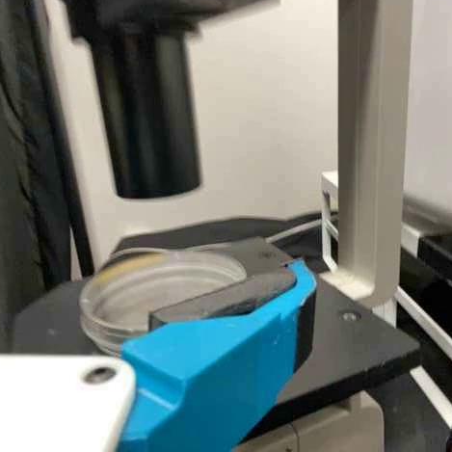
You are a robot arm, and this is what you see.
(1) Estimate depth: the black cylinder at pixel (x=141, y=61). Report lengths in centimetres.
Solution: 18 centimetres
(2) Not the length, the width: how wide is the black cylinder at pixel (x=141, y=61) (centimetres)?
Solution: 4 centimetres
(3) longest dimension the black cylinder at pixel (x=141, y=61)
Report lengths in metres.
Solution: 0.07 metres
